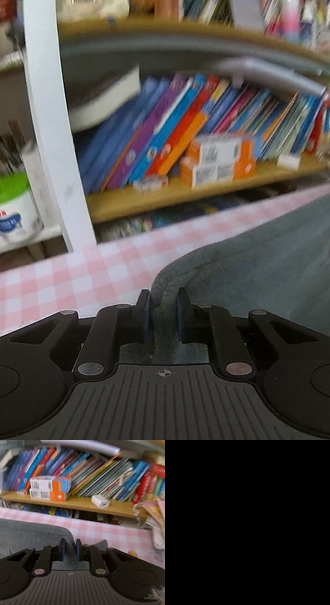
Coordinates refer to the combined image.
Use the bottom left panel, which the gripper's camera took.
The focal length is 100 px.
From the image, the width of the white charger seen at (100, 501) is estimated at 63 millimetres.
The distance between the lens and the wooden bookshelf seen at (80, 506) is 350 millimetres.
